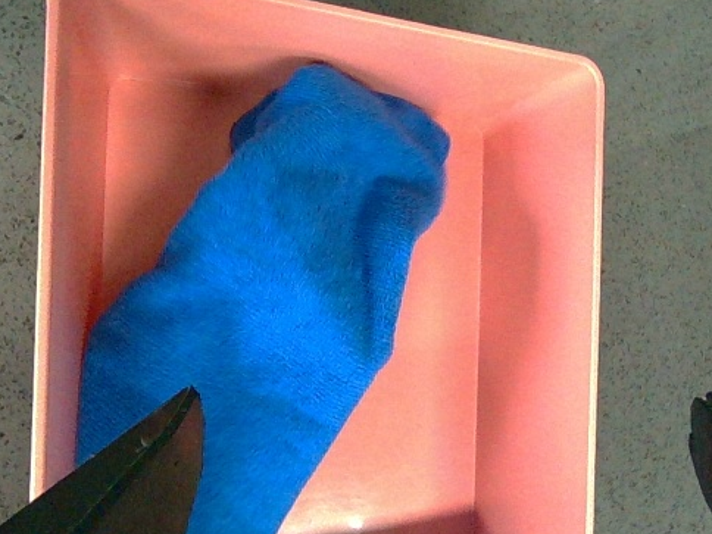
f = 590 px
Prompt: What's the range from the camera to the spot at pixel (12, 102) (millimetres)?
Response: Looks like 305 mm.

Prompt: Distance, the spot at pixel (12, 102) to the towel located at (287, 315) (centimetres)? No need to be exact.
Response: Straight line: 18 cm.

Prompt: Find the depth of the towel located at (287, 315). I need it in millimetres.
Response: Close to 257 mm.

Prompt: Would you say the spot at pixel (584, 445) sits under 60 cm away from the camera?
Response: yes

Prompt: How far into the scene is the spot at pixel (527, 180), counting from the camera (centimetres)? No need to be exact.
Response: About 34 cm from the camera.

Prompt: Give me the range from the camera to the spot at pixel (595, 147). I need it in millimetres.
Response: Approximately 291 mm.

